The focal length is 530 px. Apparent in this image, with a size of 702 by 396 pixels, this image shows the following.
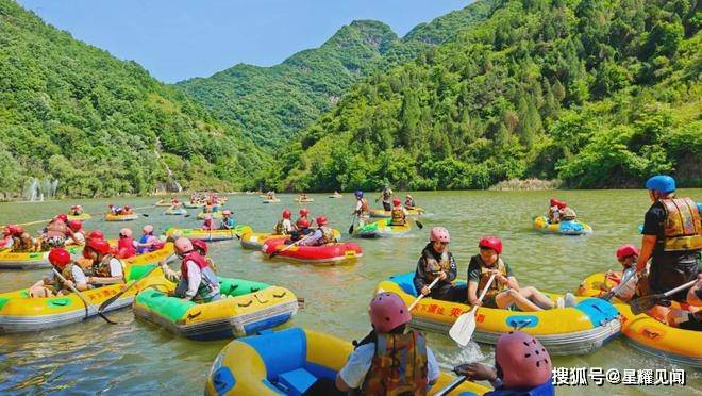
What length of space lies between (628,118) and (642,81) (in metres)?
22.7

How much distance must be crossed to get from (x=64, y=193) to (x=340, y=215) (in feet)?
168

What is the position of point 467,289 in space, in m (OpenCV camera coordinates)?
(1.57, 1.22, 7.12)

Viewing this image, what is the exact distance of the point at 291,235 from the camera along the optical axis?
14.9m

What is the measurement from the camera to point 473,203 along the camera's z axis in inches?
1448

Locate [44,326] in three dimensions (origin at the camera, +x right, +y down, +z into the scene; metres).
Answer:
(-4.72, 1.97, 8.13)

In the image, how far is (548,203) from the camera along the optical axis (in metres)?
32.6

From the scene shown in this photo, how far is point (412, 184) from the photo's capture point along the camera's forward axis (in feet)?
228

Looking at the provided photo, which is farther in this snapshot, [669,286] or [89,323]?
[89,323]

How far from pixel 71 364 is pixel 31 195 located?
63.3 metres

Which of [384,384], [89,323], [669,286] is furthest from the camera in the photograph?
[89,323]

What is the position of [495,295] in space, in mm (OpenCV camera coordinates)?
(1913, 1292, 7020)

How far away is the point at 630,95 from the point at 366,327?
235 feet

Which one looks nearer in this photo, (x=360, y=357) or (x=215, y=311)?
(x=360, y=357)

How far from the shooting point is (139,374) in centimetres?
653

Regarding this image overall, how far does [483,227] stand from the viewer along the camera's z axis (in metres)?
21.2

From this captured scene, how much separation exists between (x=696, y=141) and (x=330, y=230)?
1556 inches

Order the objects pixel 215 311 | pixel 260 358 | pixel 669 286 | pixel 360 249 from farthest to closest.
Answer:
pixel 360 249, pixel 215 311, pixel 669 286, pixel 260 358

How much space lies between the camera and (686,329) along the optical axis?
6.03 metres

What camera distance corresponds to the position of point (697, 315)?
600 centimetres

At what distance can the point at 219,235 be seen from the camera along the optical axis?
1903 centimetres

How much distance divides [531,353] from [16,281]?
13640 mm
